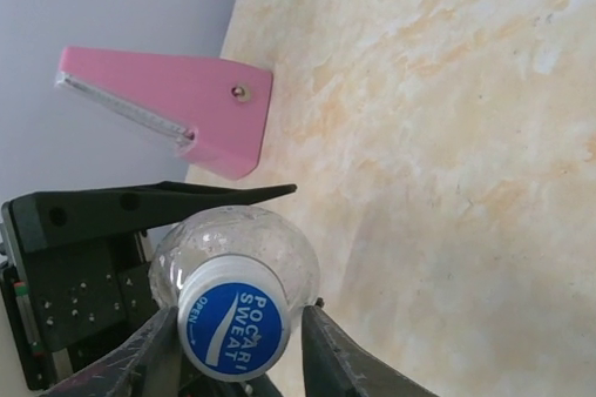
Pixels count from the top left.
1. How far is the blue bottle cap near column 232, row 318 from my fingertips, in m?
around 0.020 m
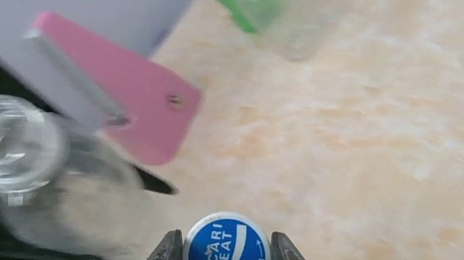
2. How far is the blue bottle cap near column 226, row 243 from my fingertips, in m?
around 0.018 m
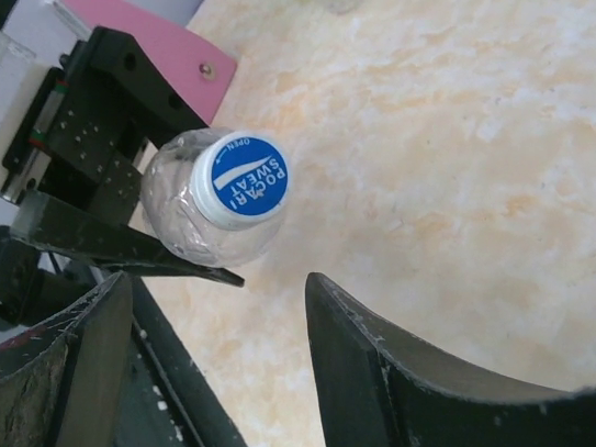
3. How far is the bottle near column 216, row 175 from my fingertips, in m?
around 0.033 m
